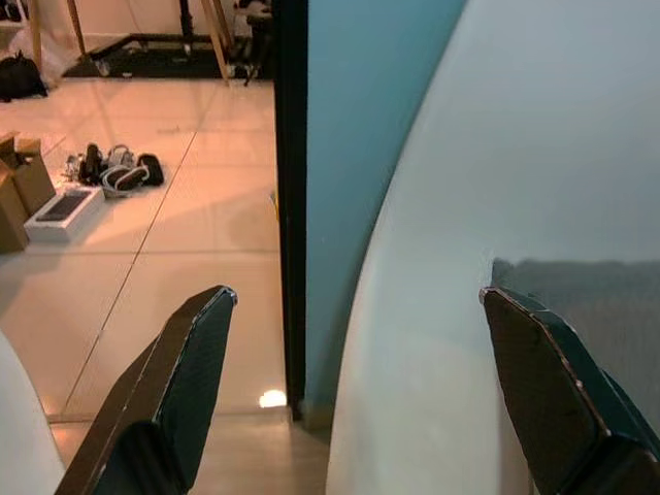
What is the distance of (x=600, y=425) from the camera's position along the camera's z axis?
0.217 feet

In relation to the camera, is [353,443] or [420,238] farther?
[420,238]

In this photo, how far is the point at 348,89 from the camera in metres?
0.433

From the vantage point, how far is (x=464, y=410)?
0.368 meters

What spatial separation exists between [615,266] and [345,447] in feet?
1.068

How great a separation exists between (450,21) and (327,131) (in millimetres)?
160

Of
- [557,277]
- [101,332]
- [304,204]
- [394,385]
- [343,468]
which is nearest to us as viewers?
[343,468]

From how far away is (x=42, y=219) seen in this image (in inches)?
46.90

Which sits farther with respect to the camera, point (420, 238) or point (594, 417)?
point (420, 238)

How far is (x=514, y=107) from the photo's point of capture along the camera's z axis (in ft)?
1.266

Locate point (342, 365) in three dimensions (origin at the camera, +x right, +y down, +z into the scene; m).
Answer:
(0.009, 0.109, 0.379)

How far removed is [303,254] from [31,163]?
42.18 inches

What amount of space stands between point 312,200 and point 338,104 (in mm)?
122

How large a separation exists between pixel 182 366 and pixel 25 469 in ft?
1.222

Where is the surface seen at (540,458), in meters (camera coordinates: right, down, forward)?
(0.040, 0.041, 0.080)

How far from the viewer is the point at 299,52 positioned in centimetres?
41.7

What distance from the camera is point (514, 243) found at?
43.7 cm

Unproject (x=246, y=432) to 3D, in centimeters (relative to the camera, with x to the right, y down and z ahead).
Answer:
(-16.2, 35.4, 78.8)

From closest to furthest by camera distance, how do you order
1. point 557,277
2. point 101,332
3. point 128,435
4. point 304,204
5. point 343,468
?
point 128,435
point 343,468
point 557,277
point 304,204
point 101,332

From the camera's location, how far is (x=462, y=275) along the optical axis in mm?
446

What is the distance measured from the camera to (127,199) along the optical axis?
1381mm

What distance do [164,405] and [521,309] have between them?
0.075 meters
